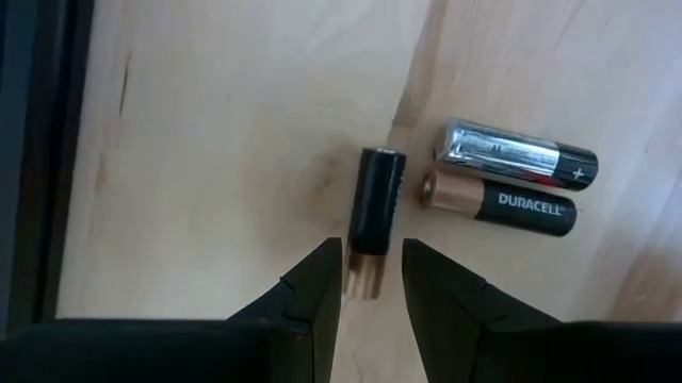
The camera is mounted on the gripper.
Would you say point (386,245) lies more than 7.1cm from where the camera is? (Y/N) Y
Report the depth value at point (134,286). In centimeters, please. Roughly 11.7cm.
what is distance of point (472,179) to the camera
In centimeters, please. 10.9cm, roughly.
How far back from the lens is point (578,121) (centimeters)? 11.4cm from the camera.
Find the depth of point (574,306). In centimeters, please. Point (574,306) sits about 13.1cm away.
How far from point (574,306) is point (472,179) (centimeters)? About 7.2cm.
